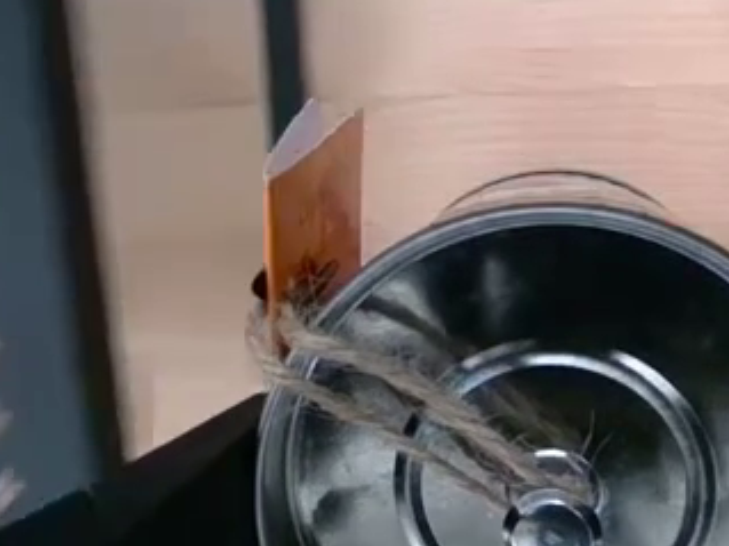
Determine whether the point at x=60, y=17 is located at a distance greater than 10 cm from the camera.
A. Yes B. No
A

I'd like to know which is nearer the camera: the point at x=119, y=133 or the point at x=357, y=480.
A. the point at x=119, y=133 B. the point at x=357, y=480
B

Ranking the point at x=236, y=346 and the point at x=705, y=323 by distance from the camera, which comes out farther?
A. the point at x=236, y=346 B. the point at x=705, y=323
A

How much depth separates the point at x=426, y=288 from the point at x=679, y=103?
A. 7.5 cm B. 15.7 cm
B

